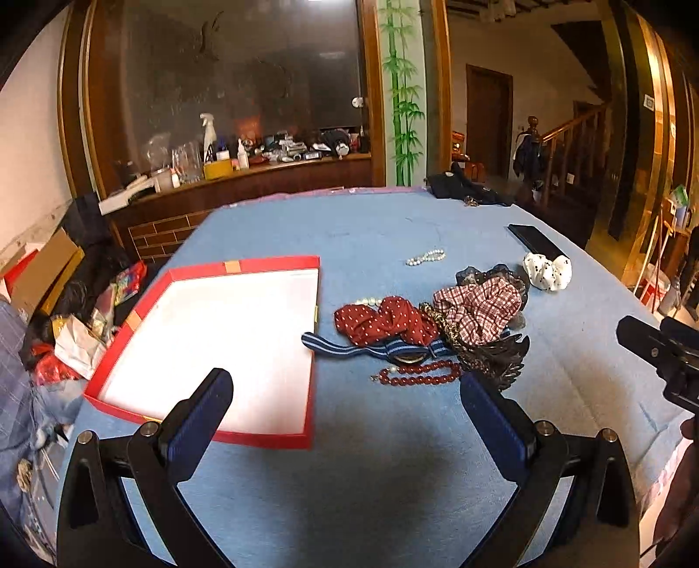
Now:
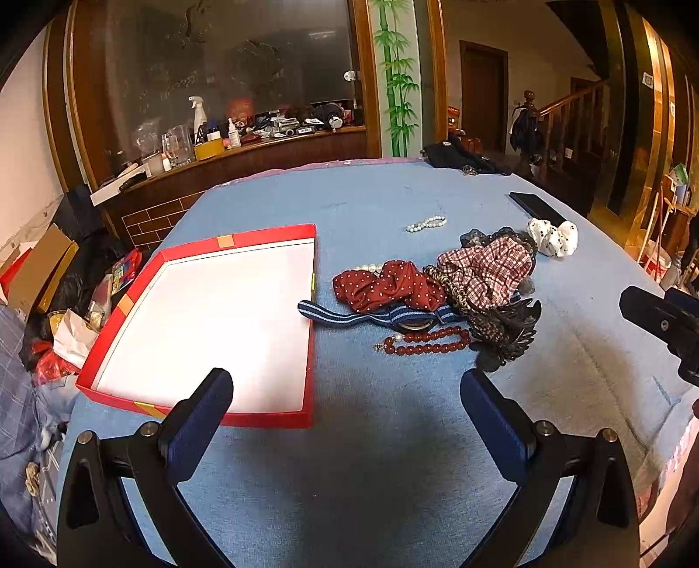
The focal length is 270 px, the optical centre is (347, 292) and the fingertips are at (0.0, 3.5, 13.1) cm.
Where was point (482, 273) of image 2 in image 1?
[474, 311]
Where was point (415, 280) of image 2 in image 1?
[411, 317]
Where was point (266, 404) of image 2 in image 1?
[268, 426]
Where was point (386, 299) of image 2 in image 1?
[383, 334]
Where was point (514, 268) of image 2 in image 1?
[504, 307]
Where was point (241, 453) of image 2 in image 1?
[243, 469]
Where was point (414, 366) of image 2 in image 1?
[407, 396]
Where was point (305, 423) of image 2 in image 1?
[305, 444]
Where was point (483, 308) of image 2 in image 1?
[473, 345]
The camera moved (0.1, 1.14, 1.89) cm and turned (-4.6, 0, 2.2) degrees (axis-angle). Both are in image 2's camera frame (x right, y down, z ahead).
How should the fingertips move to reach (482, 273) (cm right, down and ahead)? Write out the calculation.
In image 1: (474, 311)
Lens distortion: too large to triangulate
Depth ≈ 21.7 cm
Right of the camera ≈ 11.9 cm
Down from the camera ≈ -1.7 cm
From the fingertips = (right, down, depth) - fingertips = (11.9, -1.7, 21.7) - (0.0, 3.5, 13.1) = (11.9, -5.2, 8.6) cm
Would closing now pinch that exact spot? no
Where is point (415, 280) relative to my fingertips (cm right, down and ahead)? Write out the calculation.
In image 1: (411, 317)
Lens distortion: small
Corrected for the turn = (411, 317) rotated by (4.6, 0, -2.2) degrees = (411, 293)
Disparity in y = 293 - 280 = 13 px
Pixels from centre = 293 - 292 = 1 px
Depth = (focal length × move down - pixels from centre × move ahead) / disparity = (270 × 1.14 - 1 × 1.89) / 13 = (307.8 - 1.89) / 13 = 305.91 / 13 = 23.5 cm
Right of the camera ≈ 6.1 cm
Down from the camera ≈ -1.1 cm
From the fingertips = (right, down, depth) - fingertips = (6.1, -1.1, 23.5) - (0.0, 3.5, 13.1) = (6.1, -4.6, 10.4) cm
Would closing now pinch that exact spot? no
